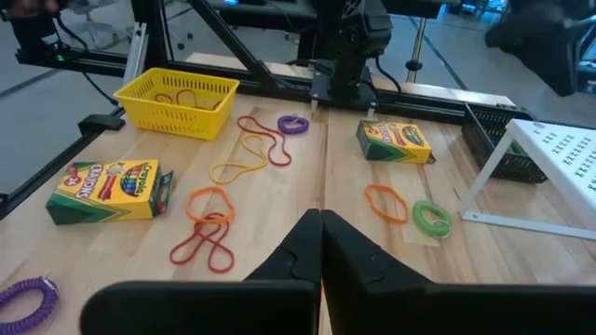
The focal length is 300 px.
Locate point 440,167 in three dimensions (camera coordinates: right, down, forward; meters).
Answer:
(0.222, -0.002, 0.462)

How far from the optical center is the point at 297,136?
48.9 centimetres

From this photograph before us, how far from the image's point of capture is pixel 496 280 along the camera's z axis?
1.029 ft

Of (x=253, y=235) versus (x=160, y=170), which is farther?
(x=160, y=170)

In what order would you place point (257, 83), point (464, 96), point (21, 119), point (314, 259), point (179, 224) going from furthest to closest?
point (21, 119), point (464, 96), point (257, 83), point (179, 224), point (314, 259)

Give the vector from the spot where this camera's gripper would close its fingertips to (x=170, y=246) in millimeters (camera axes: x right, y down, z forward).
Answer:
(-138, 60, 198)

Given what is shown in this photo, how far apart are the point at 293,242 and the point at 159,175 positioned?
1.089ft

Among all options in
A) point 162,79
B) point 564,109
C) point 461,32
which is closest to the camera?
point 162,79

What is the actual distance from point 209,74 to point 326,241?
0.609 metres

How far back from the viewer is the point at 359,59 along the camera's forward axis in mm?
526

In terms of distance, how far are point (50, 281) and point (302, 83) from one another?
1.643ft

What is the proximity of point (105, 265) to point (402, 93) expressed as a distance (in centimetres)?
57.5

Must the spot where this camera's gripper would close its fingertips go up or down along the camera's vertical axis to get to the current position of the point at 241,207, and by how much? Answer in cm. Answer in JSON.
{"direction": "down", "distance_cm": 2.7}

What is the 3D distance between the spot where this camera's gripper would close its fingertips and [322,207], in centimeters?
26.5

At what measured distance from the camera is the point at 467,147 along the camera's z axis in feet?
1.694

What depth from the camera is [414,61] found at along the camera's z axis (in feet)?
3.850

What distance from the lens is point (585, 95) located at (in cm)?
306.1

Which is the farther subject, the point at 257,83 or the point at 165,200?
the point at 257,83

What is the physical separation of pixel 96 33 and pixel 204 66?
10.060 ft

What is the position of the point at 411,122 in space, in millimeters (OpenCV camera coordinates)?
(217, -88, 566)

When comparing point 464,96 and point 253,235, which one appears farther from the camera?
point 464,96

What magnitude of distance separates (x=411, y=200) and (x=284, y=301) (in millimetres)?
394

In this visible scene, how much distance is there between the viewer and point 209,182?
1.263 ft

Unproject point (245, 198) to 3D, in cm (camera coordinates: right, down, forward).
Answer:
(-6.1, 3.6, 36.9)

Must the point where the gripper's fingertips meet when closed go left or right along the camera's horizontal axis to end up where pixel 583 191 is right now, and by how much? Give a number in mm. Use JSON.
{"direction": "right", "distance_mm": 201}

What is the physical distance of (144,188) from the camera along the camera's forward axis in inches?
12.92

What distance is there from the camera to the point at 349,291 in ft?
0.220
